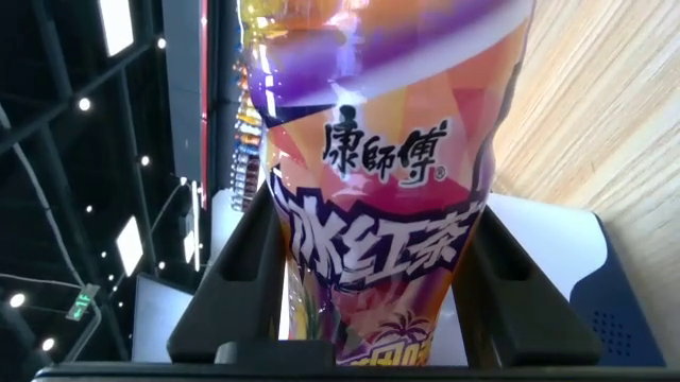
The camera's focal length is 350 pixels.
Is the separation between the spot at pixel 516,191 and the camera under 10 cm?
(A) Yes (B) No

(B) No

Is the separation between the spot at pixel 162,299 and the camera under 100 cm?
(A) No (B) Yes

(B) Yes

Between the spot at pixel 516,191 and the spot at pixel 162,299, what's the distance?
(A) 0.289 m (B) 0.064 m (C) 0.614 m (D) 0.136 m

(C) 0.614 m

